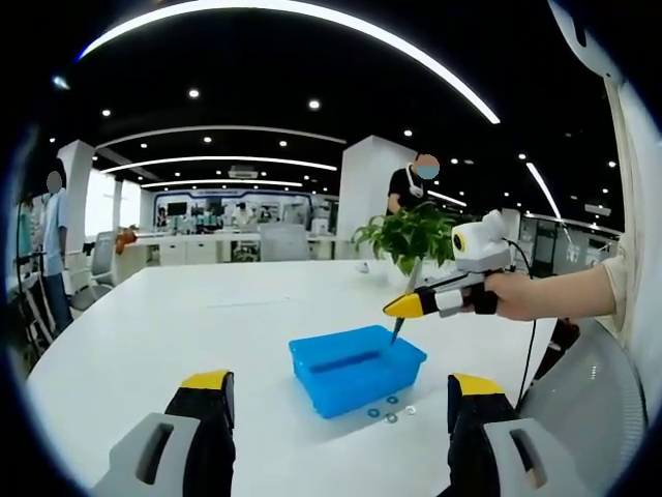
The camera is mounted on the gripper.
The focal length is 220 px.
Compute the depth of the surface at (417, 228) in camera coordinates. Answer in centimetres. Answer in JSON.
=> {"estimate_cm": 71}
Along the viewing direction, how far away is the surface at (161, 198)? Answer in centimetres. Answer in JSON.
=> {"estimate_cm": 397}
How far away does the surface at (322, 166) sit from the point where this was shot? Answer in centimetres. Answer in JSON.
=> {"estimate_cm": 504}
